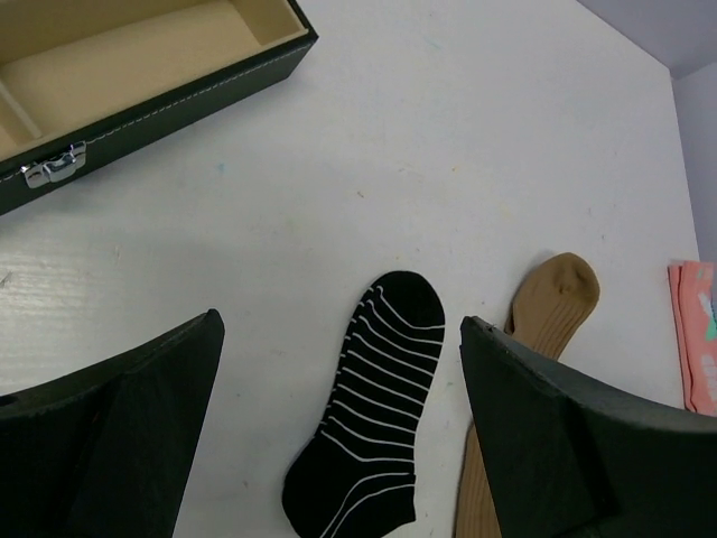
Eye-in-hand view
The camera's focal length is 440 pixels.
On the image's horizontal axis, does the black striped sock at (350, 484) fall left or right of the tan sock at (558, 294)?
Answer:
left
Is the tan sock at (558, 294) at a smaller or larger distance from the camera than the black striped sock at (350, 484)? Say closer or farther.
Answer:
farther
The tan sock at (558, 294) doesn't move. Which direction in the frame, up or down, does the black striped sock at (350, 484) have to travel to reach it?
Answer:
up
